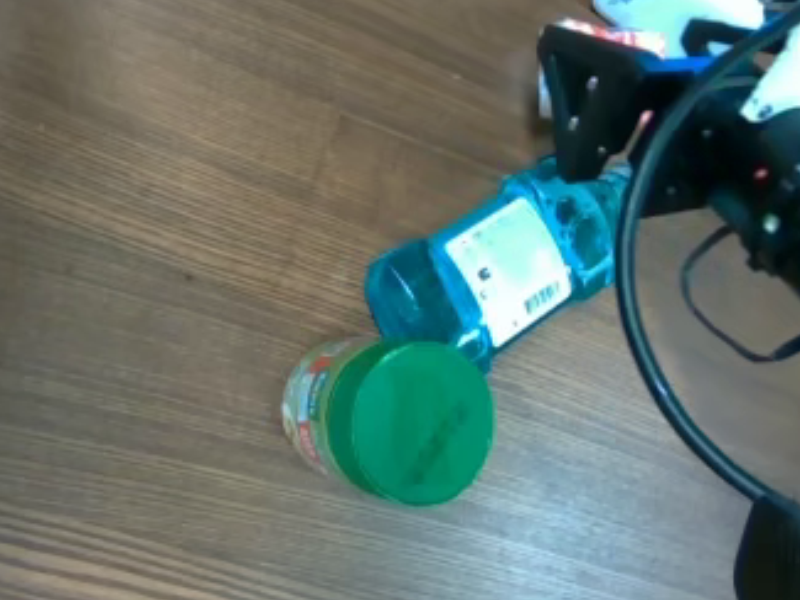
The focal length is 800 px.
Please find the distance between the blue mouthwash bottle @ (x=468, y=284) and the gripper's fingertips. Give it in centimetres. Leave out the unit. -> 30.0
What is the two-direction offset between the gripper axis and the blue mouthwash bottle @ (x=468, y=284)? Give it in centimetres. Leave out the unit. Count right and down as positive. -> 6.2, 10.9
